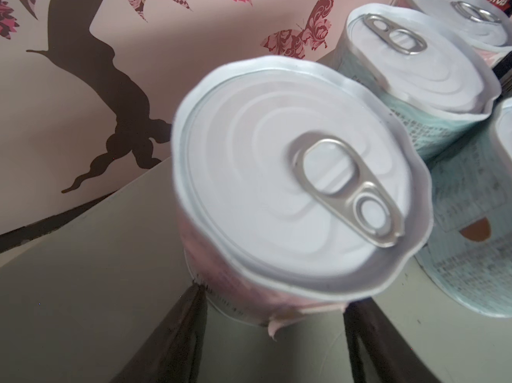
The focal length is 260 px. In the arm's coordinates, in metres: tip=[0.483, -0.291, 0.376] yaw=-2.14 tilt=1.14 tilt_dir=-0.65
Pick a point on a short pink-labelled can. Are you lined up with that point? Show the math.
Short pink-labelled can: pixel (294, 181)
Where the gripper would land if lowered vertically: (264, 310)
Gap right in the image ≈ -0.001 m
Gap up in the image ≈ 0.023 m
Image right, in the arm's axes = (cos(yaw), sin(yaw)) = (cos(-2.14), sin(-2.14)) = (-0.539, -0.842)
Image up, in the arm's axes = (-sin(yaw), cos(yaw)) = (0.842, -0.539)
Move = gap right × image right + gap up × image up = -0.001 × (-0.539, -0.842) + 0.023 × (0.842, -0.539) = (0.020, -0.012) m
Goal = tip + move = (0.483, -0.291) + (0.020, -0.012) = (0.503, -0.303) m
Length of the move = √(0.020² + (-0.012)²) = 0.023 m
Lined up (within 0.02 m)? 0.023 ≥ 0.02, so no
